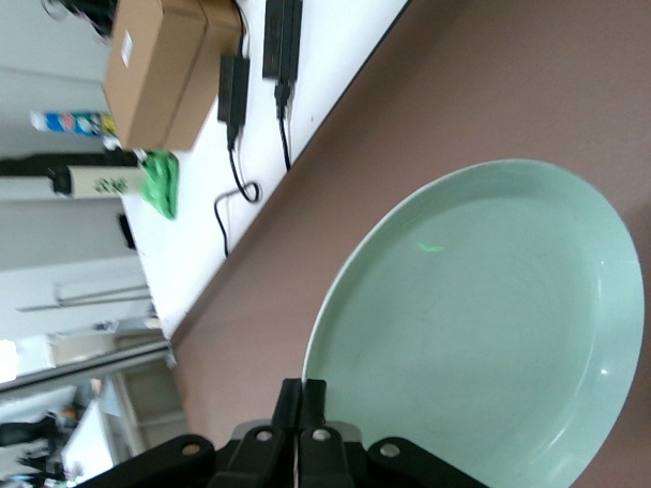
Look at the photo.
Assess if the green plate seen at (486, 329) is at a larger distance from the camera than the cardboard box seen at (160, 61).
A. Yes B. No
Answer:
B. No
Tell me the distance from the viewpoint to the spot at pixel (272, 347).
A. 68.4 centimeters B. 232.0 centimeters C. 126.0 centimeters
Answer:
A. 68.4 centimeters
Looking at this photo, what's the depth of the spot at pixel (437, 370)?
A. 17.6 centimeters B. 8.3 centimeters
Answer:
A. 17.6 centimeters
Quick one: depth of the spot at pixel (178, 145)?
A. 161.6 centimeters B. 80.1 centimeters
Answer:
B. 80.1 centimeters
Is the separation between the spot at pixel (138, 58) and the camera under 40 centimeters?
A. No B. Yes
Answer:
A. No
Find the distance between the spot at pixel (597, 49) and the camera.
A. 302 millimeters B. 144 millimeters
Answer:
A. 302 millimeters
